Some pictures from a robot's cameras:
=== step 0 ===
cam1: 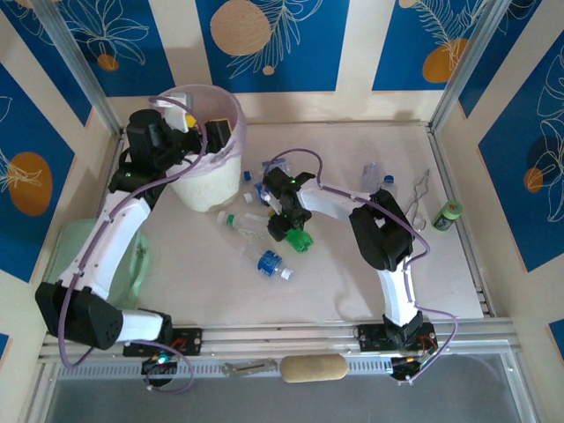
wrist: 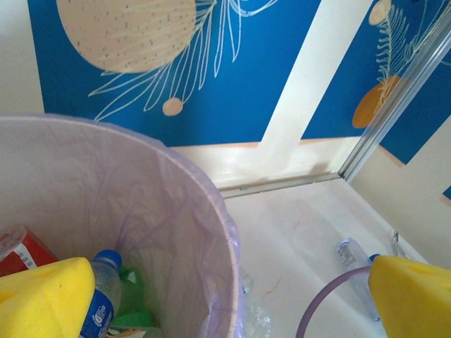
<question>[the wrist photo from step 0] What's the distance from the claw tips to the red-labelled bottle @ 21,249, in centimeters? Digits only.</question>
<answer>23.8</answer>
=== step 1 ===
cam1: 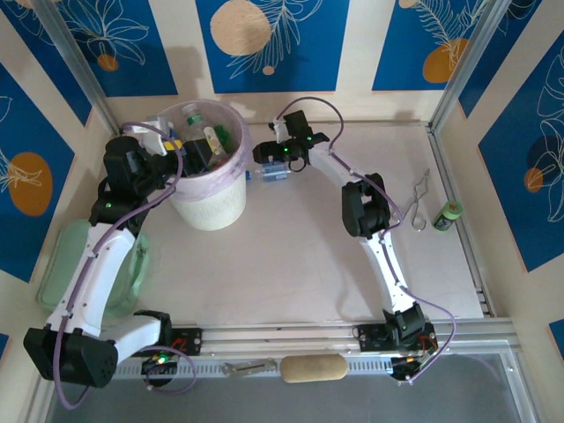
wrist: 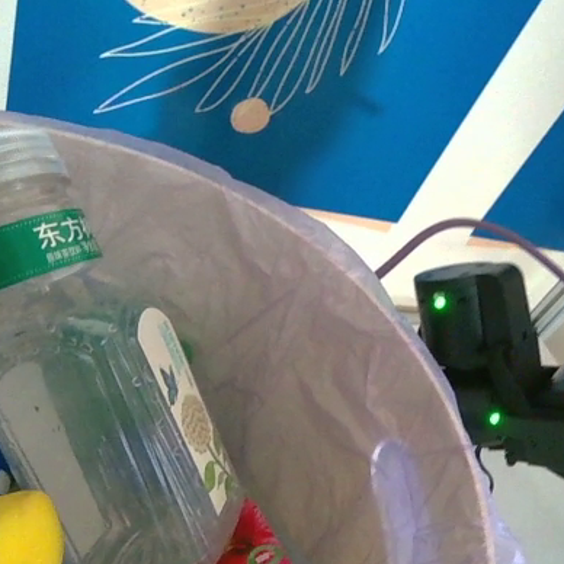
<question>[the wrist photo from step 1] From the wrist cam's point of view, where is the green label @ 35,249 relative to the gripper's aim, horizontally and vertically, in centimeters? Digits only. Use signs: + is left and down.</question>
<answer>9.9, -0.9</answer>
